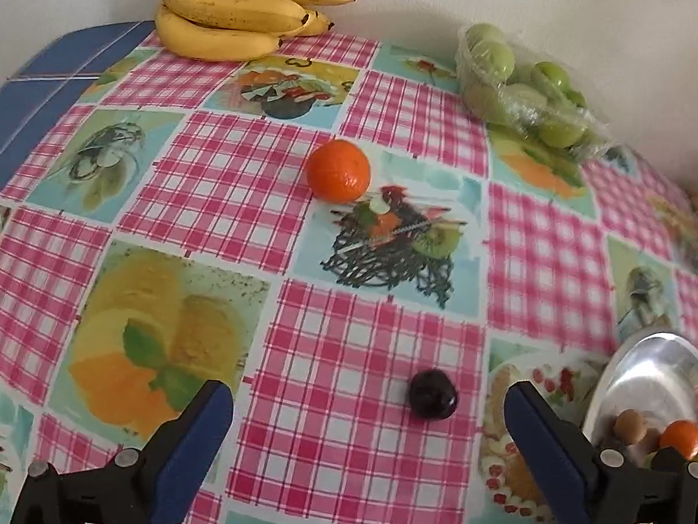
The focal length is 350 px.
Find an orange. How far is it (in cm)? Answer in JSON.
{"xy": [337, 168], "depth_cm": 19.8}
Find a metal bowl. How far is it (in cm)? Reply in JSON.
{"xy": [659, 375], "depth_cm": 20.9}
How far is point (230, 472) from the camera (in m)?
0.146
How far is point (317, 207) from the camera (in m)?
0.222
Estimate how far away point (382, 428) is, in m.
0.171
